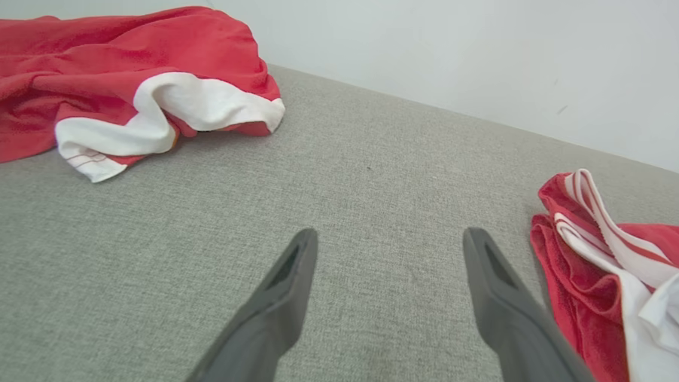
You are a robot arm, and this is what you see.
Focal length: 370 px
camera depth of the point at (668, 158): 54.7 cm
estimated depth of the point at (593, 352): 15.2 cm
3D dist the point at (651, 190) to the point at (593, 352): 24.5 cm
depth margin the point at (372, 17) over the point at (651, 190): 21.2 cm
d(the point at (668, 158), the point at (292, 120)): 63.5 cm
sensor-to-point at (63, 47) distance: 28.5 cm
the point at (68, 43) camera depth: 28.8 cm
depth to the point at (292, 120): 29.0 cm
